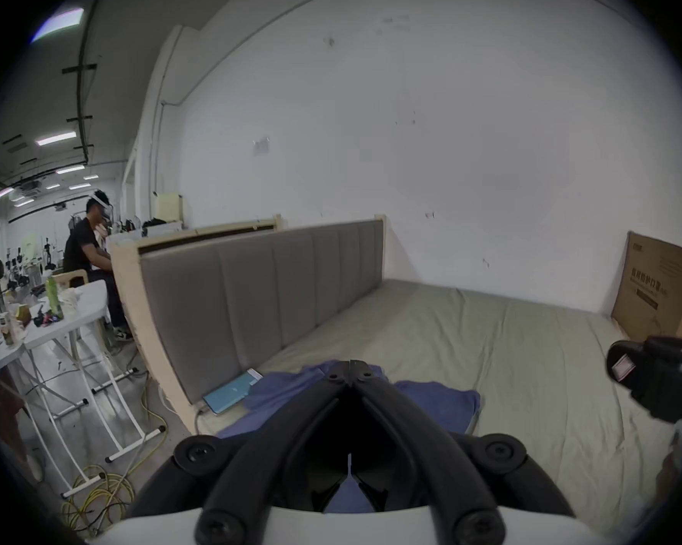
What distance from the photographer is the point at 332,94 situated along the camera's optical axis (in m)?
1.164

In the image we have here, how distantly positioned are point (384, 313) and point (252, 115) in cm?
203.4

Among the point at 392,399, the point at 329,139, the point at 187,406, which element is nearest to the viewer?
the point at 392,399

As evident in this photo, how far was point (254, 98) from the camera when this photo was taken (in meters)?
1.523

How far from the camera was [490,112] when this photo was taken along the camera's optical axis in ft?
2.450

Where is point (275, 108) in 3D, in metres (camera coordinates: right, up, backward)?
(-0.553, 1.360, -1.433)

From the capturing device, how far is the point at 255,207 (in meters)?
1.805

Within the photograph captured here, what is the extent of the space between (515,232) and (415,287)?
0.618 meters

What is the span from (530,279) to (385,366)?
0.951 m

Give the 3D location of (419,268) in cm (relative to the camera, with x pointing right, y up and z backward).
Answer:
(44.9, 2.1, -119.5)

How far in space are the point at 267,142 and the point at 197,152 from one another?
1.538 m

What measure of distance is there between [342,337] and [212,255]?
470 millimetres

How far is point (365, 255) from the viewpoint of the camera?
1.022m

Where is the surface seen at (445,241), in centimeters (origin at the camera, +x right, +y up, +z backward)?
(56.0, 16.9, -107.9)

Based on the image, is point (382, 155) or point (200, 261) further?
point (382, 155)

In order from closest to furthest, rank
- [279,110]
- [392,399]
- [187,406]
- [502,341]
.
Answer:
[392,399] → [187,406] → [502,341] → [279,110]

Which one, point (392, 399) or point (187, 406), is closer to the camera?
point (392, 399)

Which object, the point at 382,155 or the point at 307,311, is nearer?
the point at 307,311

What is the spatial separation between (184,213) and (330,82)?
9.409ft

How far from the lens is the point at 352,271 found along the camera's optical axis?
931 millimetres

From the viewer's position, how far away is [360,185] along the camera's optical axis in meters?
1.255

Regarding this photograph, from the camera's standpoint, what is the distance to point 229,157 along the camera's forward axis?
1866 millimetres

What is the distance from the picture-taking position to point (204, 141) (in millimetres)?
2091
